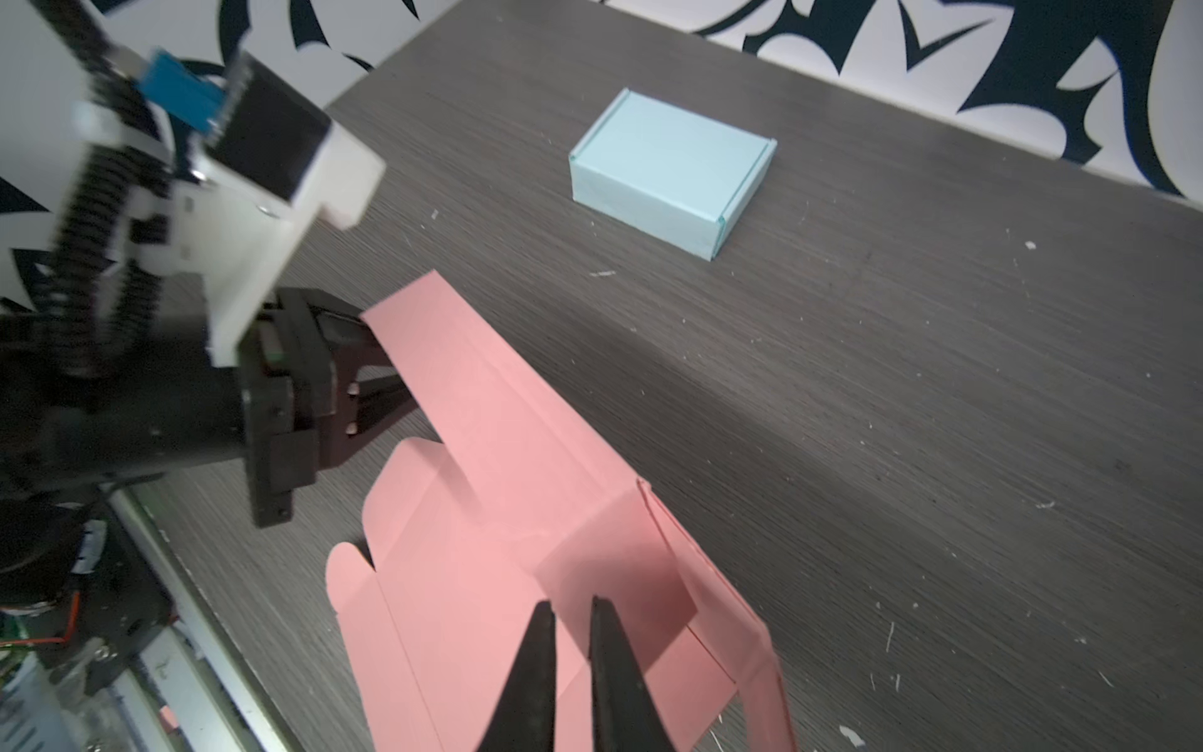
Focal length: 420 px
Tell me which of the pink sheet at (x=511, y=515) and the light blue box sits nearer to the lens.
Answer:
pink sheet
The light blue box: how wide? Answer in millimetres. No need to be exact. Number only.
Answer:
112
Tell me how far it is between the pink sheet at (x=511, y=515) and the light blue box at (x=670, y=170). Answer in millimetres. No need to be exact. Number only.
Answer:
336
